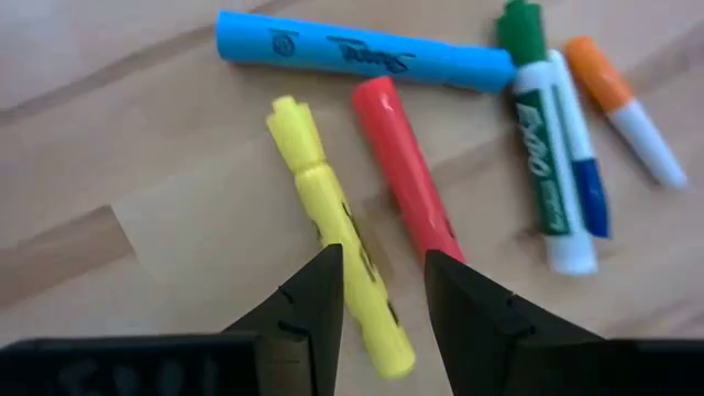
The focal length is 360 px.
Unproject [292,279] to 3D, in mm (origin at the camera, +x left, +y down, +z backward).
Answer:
(14, 18, -81)

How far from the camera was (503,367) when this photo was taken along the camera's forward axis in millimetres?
63

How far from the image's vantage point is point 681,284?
182 mm

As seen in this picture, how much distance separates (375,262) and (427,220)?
3.1 centimetres

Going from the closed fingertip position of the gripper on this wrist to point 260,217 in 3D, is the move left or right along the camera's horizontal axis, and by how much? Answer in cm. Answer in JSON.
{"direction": "left", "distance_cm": 5.1}

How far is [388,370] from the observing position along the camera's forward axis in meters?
0.15

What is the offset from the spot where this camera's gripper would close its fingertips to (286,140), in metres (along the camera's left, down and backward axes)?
(0.037, -0.043, -0.030)

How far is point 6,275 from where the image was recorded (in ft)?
0.47

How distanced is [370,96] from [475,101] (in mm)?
53

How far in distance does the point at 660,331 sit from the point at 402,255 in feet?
0.47

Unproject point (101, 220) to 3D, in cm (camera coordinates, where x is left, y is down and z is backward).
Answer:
(10.5, 0.8, -14.6)

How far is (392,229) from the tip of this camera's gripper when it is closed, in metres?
0.05

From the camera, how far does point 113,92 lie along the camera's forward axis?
0.14 metres

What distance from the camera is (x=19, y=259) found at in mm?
143

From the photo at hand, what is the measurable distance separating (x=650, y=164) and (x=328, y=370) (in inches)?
7.12

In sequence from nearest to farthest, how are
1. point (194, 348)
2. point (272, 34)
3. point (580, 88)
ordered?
point (194, 348), point (272, 34), point (580, 88)

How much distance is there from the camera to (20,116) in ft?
0.46

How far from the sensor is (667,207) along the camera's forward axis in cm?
17.8

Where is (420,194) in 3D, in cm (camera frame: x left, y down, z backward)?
(-2.7, -0.3, -14.7)

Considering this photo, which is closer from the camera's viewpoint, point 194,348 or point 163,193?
point 194,348

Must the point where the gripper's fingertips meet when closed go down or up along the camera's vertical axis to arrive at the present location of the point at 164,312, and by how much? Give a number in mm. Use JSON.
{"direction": "down", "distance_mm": 29}

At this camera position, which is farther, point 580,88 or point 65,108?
point 580,88

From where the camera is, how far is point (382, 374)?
0.493 ft

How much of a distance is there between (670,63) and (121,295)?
0.28 metres

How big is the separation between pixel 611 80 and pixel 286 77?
14.5 cm

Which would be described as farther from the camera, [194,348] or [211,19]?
[211,19]

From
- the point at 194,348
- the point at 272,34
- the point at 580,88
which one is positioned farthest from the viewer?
the point at 580,88
